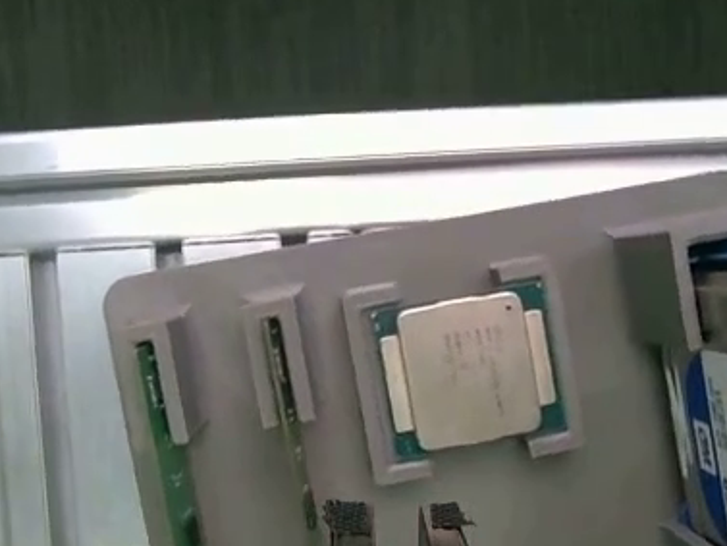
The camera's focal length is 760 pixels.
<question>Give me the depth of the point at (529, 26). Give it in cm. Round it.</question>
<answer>110 centimeters</answer>
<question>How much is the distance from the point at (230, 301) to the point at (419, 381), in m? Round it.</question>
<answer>0.06 meters</answer>
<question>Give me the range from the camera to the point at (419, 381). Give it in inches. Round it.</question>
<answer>9 inches</answer>
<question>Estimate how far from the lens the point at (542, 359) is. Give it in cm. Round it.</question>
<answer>23 centimeters</answer>
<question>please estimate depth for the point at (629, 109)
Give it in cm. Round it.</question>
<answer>25 centimeters</answer>
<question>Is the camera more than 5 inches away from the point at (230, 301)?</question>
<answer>yep</answer>
